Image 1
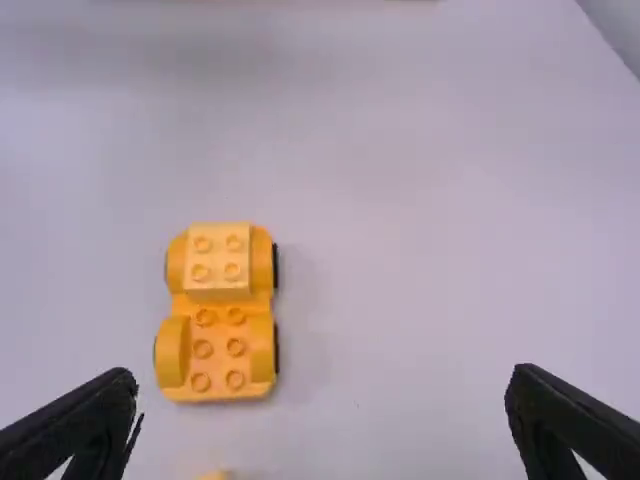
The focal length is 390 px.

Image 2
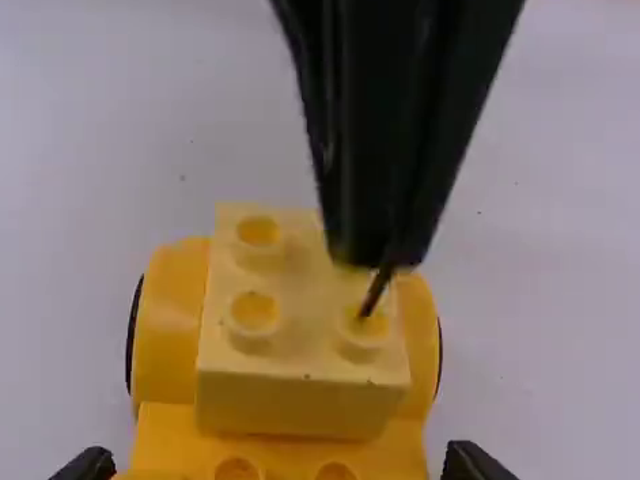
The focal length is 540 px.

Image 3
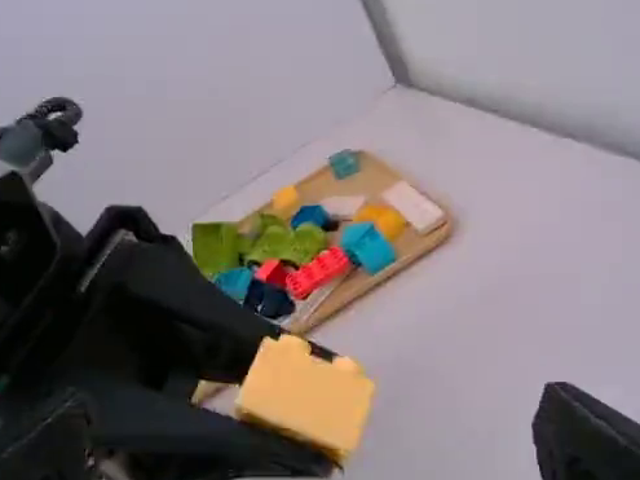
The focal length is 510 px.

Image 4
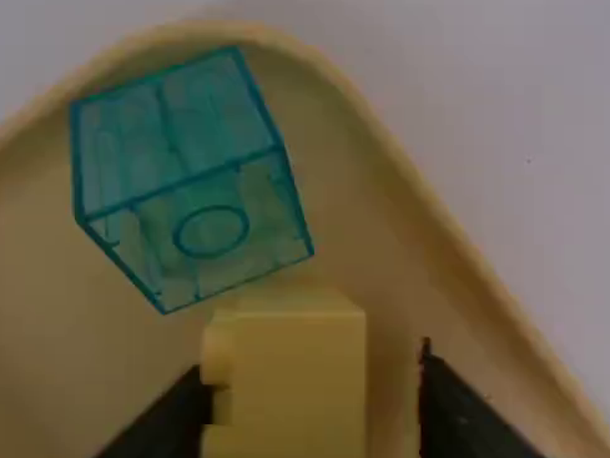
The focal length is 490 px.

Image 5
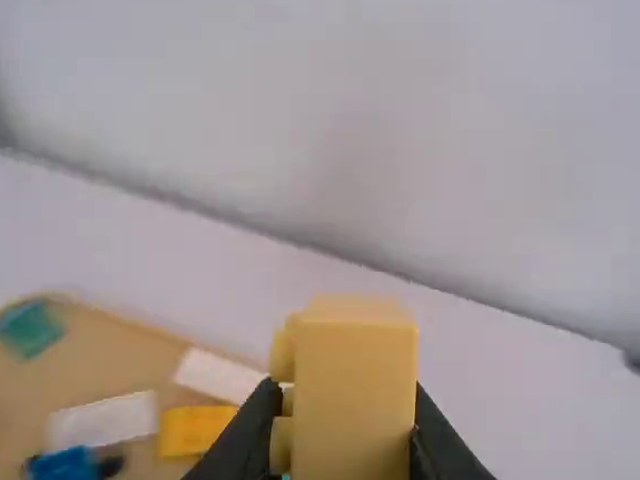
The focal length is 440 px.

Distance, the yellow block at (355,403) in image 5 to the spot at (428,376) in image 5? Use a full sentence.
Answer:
Taking depth into account, the yellow block at (355,403) in image 5 and the spot at (428,376) in image 5 are 35.6 centimetres apart.
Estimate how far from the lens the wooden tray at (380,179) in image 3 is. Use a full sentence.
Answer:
The wooden tray at (380,179) in image 3 is at a depth of 63.4 centimetres.
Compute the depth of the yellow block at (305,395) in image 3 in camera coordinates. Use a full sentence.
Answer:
The yellow block at (305,395) in image 3 is at a depth of 13.0 centimetres.
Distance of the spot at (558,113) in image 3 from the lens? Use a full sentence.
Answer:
The spot at (558,113) in image 3 appears at a camera distance of 55.7 centimetres.
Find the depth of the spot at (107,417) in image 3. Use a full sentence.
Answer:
From the lens, the spot at (107,417) in image 3 is about 13.7 centimetres away.
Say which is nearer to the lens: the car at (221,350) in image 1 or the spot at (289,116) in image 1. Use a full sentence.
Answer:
Of the car at (221,350) in image 1 and the spot at (289,116) in image 1, nearest the camera position is the car at (221,350) in image 1.
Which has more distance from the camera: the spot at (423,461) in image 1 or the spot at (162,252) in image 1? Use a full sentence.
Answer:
When the spot at (162,252) in image 1 and the spot at (423,461) in image 1 are compared by camera distance, the farther is the spot at (162,252) in image 1.
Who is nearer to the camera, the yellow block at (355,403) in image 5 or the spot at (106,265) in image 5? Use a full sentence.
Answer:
Looking at the yellow block at (355,403) in image 5 and the spot at (106,265) in image 5, what sits nearer the lens is the yellow block at (355,403) in image 5.
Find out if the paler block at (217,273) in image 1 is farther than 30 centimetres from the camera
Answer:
nope
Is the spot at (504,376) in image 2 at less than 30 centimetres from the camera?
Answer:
yep
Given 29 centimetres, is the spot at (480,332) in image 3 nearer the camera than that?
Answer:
nope
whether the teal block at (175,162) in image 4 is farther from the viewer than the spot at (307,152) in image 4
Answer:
nope
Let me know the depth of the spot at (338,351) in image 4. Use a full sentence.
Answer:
The depth of the spot at (338,351) in image 4 is 7.1 centimetres.
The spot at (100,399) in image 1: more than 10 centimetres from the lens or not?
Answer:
nope
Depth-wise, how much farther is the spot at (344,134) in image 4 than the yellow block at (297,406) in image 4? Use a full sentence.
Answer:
With the yellow block at (297,406) in image 4 set to zero depth, the spot at (344,134) in image 4 sits at 2.9 centimetres.
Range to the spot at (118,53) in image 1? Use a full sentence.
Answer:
The camera depth at the spot at (118,53) in image 1 is 32.8 centimetres.
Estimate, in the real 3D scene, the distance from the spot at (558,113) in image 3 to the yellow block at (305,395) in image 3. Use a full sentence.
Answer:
The 3D distance between the spot at (558,113) in image 3 and the yellow block at (305,395) in image 3 comes to 53.5 centimetres.
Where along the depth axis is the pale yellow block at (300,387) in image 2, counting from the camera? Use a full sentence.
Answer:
The pale yellow block at (300,387) in image 2 sits 7.7 centimetres from the camera.
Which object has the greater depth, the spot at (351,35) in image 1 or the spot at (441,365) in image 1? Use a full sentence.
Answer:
Depth comparison of the spot at (351,35) in image 1 and the spot at (441,365) in image 1: the farther is the spot at (351,35) in image 1.
